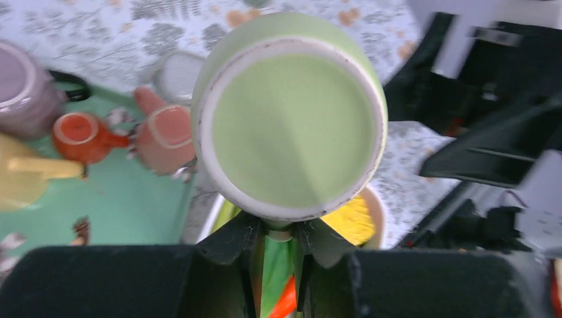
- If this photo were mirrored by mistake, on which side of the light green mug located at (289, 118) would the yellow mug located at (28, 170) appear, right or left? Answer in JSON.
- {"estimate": "right"}
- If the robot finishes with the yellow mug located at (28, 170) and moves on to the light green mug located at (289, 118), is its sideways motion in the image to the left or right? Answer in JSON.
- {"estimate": "right"}
